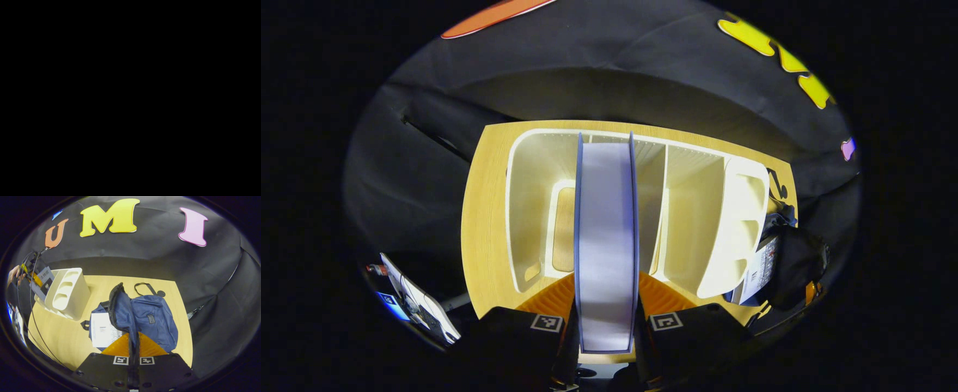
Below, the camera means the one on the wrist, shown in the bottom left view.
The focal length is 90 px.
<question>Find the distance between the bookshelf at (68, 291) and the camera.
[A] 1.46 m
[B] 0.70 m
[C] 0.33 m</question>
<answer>C</answer>
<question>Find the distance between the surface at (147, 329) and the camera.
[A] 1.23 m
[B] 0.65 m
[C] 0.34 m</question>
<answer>C</answer>
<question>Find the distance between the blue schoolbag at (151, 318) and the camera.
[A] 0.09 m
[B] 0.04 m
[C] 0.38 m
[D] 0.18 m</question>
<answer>C</answer>
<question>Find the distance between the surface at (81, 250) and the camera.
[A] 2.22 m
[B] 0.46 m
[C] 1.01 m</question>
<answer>B</answer>
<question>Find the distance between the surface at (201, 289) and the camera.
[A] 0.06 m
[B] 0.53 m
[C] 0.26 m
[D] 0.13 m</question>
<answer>B</answer>
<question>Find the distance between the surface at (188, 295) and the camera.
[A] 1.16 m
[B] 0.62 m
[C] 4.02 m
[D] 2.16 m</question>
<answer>B</answer>
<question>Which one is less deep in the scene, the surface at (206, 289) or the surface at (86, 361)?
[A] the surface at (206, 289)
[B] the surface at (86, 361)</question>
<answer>B</answer>
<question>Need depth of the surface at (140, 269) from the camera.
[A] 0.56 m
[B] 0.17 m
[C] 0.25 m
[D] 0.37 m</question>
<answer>A</answer>
